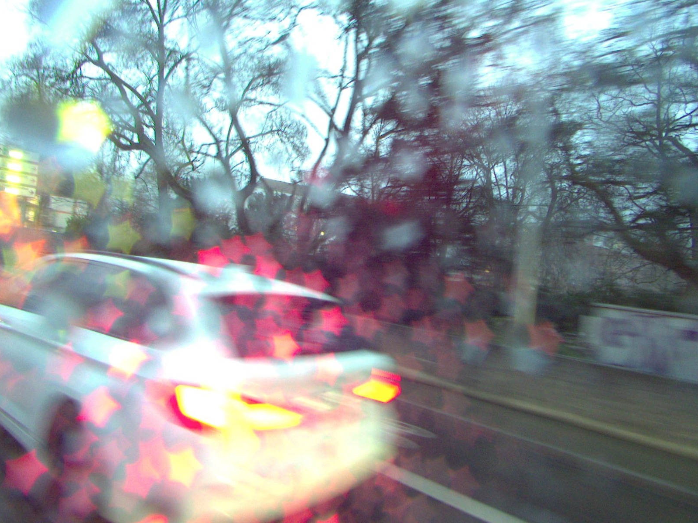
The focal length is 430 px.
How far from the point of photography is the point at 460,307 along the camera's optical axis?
821cm

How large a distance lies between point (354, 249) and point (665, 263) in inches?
336

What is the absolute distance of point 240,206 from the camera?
1435cm

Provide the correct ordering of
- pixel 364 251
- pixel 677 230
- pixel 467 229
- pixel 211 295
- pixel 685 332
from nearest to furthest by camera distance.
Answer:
pixel 211 295 → pixel 685 332 → pixel 677 230 → pixel 467 229 → pixel 364 251

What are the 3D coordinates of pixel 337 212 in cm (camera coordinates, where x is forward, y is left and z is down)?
(936, 24, -103)

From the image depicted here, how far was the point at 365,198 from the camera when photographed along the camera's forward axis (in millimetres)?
8521

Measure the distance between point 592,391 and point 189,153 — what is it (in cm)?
1220

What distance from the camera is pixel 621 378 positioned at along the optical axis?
514 centimetres

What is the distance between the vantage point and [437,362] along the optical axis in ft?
21.0

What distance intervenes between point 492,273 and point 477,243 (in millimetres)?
688

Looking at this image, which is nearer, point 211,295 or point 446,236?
point 211,295

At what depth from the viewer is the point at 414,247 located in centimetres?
884

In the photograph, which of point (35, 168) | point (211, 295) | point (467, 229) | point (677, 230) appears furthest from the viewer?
point (35, 168)

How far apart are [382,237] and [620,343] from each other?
4.26 metres

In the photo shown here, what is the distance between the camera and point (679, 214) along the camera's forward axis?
6.26 m

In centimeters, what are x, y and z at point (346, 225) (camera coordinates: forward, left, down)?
(917, 5, -74)

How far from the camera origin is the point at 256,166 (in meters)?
13.9

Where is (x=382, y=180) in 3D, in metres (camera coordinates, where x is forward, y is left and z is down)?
(10.01, -0.77, -1.79)

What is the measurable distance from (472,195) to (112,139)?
16.4 metres

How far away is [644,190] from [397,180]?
4.07m

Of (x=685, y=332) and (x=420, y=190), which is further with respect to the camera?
(x=420, y=190)

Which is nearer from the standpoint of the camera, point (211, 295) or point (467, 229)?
point (211, 295)

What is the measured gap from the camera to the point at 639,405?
16.5 ft
